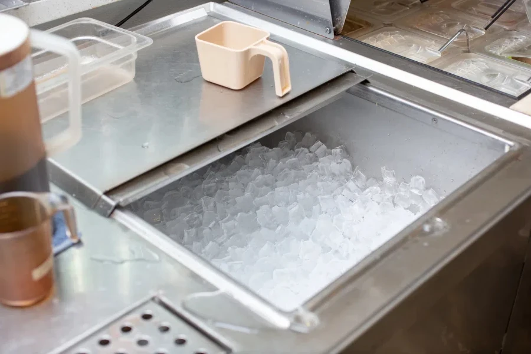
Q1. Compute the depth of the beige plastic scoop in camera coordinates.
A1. About 128 cm.

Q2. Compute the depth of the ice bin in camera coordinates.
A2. About 138 cm.

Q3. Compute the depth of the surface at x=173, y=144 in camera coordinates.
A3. About 119 cm.

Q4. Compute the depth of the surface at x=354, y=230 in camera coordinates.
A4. About 131 cm.

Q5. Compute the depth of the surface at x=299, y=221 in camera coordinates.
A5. About 134 cm.

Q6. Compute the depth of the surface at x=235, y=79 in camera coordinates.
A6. About 131 cm.

